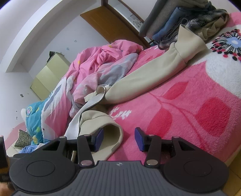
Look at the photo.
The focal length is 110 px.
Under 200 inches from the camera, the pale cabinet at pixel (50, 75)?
yep
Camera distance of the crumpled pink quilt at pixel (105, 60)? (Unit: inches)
38
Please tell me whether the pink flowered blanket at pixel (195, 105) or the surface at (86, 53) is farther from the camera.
surface at (86, 53)
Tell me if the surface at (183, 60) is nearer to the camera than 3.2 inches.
nope
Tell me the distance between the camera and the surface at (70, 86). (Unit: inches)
30
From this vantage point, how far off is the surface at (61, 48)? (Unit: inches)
86
